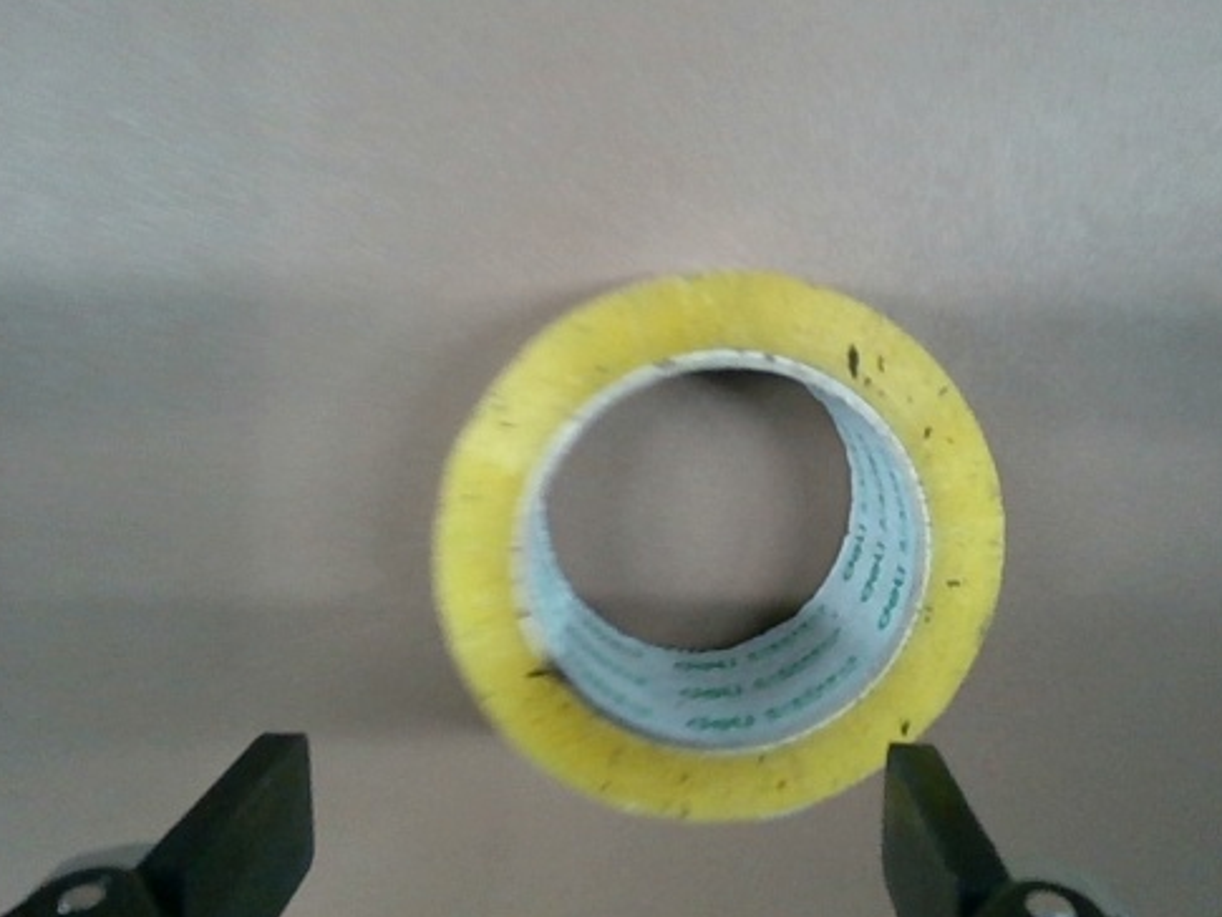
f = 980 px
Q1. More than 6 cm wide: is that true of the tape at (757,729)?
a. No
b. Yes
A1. b.

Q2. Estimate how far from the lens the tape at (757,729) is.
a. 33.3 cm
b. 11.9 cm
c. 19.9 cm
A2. c.

